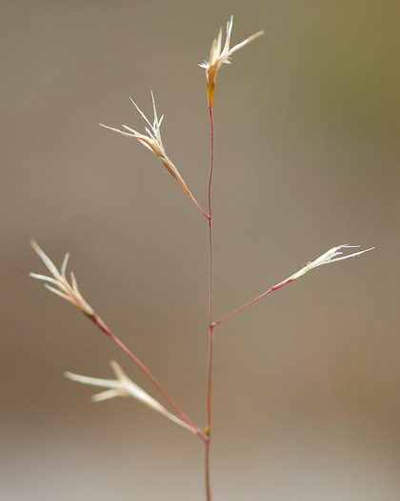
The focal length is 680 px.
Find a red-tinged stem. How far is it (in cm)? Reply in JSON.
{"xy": [210, 323], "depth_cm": 5.0}
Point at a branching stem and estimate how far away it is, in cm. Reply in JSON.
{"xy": [146, 371], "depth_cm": 4.6}
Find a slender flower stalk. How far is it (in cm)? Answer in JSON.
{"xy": [90, 313], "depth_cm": 4.5}
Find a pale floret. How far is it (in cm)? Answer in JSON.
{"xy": [125, 391], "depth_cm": 4.3}
